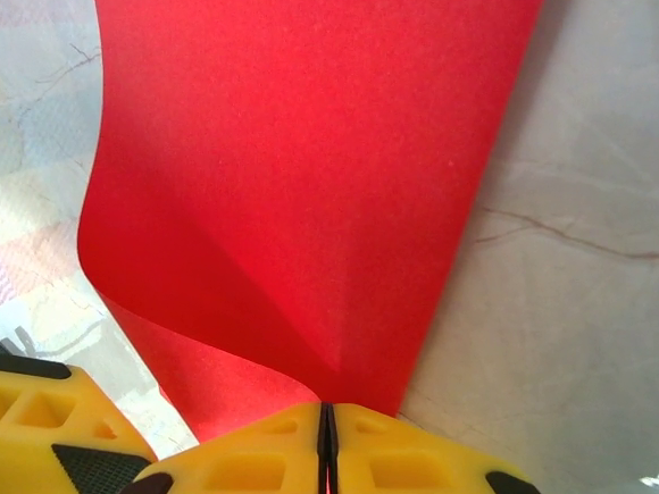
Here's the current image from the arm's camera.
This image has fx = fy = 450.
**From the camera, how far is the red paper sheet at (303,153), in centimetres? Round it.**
Roughly 8 cm

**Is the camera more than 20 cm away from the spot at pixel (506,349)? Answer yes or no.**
No

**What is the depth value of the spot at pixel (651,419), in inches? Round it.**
Roughly 2 in

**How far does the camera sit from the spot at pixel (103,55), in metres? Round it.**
Roughly 0.10 m

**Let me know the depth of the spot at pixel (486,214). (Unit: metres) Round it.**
Roughly 0.06 m

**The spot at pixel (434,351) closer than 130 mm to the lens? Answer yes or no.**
Yes

